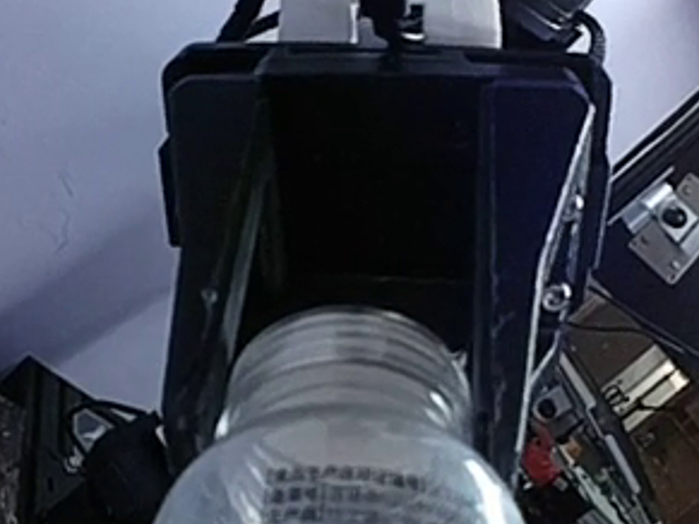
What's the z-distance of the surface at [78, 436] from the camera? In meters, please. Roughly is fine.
0.73 meters

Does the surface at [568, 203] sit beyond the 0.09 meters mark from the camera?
yes

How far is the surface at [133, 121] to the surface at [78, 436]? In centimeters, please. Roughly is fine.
29 centimeters

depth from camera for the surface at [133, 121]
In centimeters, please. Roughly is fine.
67 centimeters

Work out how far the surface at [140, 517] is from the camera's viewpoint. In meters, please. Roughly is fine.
0.53 meters

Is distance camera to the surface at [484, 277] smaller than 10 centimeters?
no

